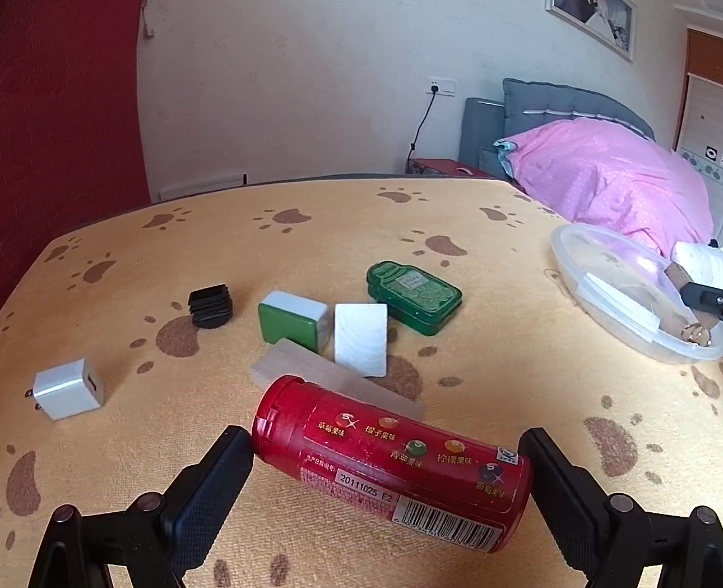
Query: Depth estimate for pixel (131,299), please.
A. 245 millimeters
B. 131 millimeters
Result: A.
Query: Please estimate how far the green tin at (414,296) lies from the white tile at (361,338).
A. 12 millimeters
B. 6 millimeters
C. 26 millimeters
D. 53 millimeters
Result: D.
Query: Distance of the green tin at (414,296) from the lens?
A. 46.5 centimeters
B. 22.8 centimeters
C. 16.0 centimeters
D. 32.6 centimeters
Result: B.
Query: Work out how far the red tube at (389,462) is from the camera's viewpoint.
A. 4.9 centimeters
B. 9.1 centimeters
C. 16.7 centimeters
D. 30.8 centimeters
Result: B.
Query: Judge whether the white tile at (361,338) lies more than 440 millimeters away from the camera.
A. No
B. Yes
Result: A.
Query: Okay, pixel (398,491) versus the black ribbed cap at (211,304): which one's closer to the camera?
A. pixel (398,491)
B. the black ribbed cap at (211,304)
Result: A.
